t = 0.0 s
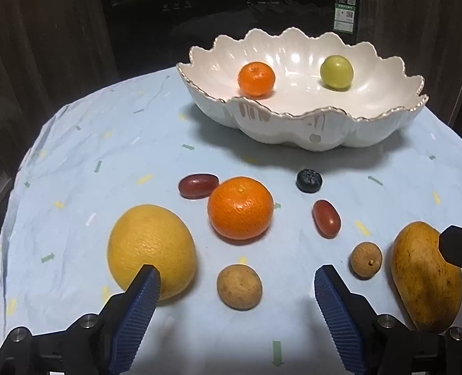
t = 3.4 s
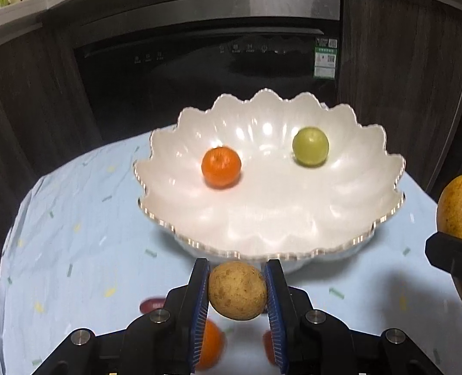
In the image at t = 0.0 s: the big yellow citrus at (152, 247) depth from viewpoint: 13 cm
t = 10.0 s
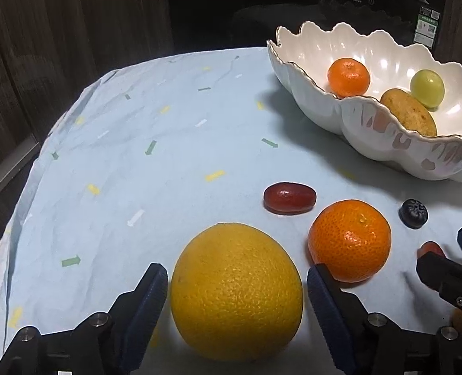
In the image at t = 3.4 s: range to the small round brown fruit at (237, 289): 10 cm
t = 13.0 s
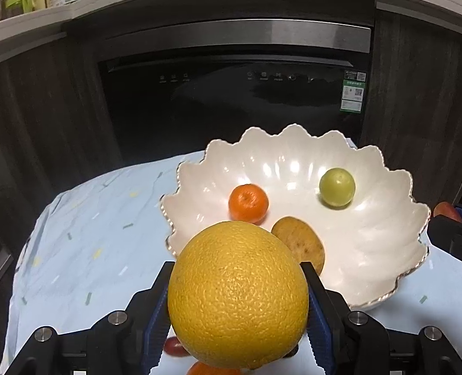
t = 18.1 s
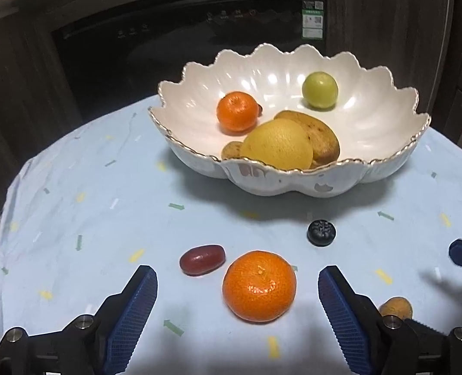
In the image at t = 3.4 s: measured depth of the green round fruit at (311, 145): 31 cm
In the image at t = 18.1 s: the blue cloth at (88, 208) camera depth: 24 cm
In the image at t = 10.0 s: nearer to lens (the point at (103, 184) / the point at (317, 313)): the point at (317, 313)
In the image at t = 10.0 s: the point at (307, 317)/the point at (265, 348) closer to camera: the point at (265, 348)
